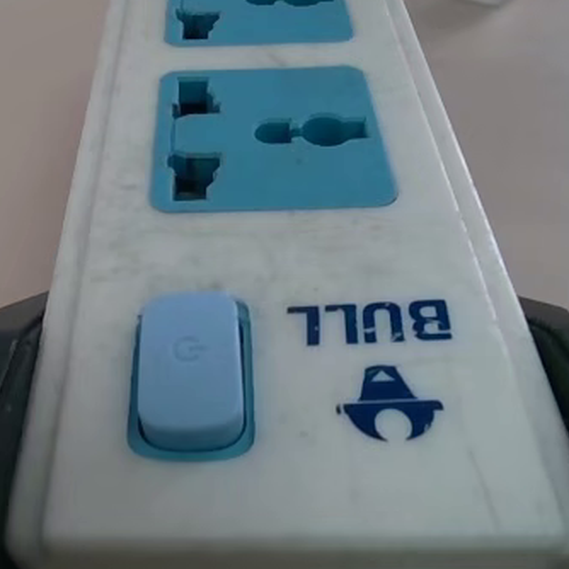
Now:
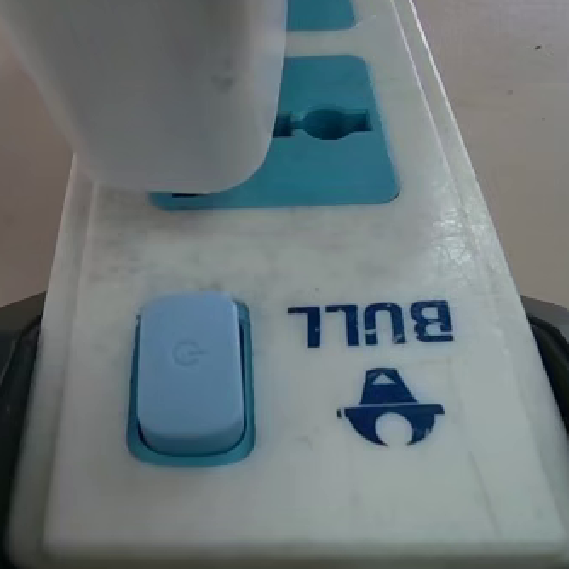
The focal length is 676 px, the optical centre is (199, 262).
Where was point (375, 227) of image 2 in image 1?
moved
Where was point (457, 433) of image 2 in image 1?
moved
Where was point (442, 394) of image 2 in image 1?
moved
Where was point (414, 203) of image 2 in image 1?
moved
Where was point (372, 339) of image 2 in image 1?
moved
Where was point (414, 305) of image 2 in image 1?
moved
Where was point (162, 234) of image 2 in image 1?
moved
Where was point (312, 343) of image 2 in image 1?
moved
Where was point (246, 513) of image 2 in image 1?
moved
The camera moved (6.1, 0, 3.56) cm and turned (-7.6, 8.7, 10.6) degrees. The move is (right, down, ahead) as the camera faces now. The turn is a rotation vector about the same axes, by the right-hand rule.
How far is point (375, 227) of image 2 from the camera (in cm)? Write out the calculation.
In image 1: it moved, so can't triangulate
Depth ~ 8.5 cm
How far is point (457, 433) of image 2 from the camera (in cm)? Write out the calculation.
In image 1: it moved, so can't triangulate
Depth ~ 6.8 cm
